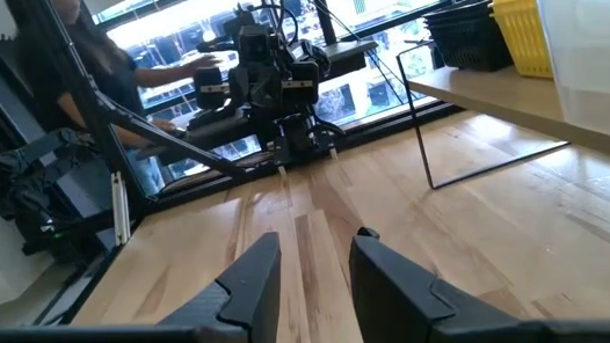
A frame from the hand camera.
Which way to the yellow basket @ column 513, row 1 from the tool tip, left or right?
Right
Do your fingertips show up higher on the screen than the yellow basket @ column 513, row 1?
No
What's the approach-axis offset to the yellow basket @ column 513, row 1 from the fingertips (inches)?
9 in
